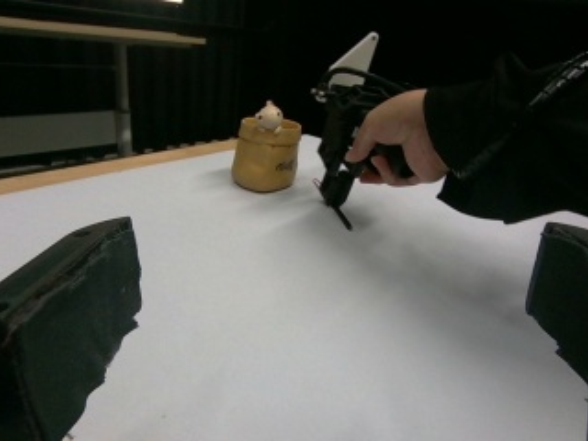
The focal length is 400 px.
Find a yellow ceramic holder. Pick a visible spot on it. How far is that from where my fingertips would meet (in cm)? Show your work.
Where the fingertips would meet: pixel (329, 247), depth ≈ 11.4 cm
Yellow ceramic holder: pixel (265, 168), depth ≈ 47.5 cm
Ahead = object depth − fingertip depth = 47.5 − 11.4 = 36.1 cm
Right of the fingertips ≈ -4.6 cm
Down from the fingertips ≈ -7.0 cm
Distance = √(ahead² + right² + down²) = √(36.1² + (-4.6)² + (-7.0)²) = 37.1 cm
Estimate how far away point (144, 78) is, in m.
2.10
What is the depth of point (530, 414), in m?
0.23
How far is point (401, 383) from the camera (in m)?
0.24
